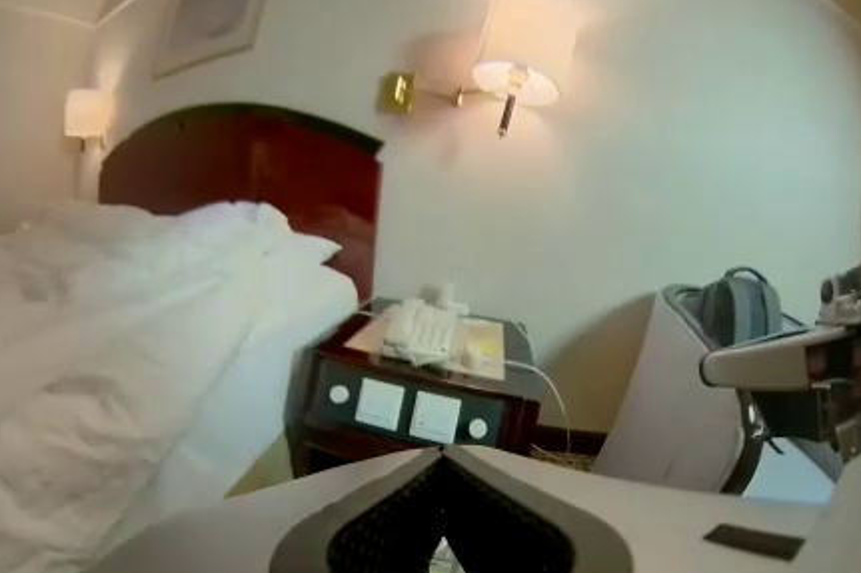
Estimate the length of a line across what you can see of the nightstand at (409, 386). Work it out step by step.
Real span ≈ 50.4 cm
Edges: (305, 397), (534, 375)
Span in pixels = sqrt((534 - 305)^2 + (397 - 375)^2) = 230 px
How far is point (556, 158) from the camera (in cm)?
85.0
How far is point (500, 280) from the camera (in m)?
0.971
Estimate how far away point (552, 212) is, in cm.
89.2
